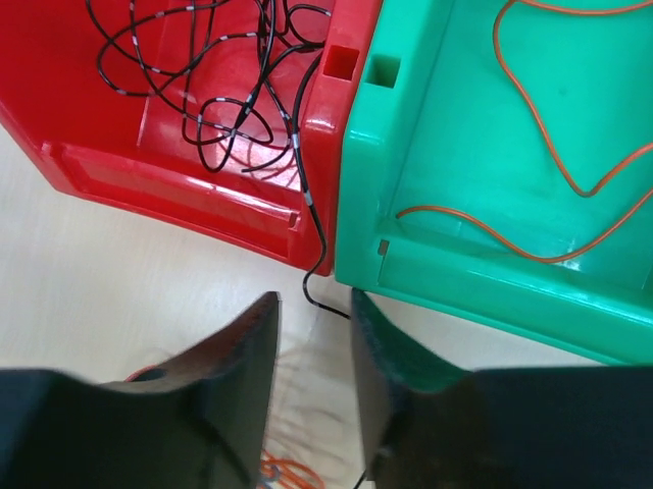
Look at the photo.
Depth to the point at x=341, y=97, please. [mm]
around 90 millimetres
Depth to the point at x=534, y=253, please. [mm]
around 155 millimetres
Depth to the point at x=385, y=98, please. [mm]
around 87 millimetres
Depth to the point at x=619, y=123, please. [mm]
around 147 millimetres
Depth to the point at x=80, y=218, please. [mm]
around 195 millimetres
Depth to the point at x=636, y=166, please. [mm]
around 147 millimetres
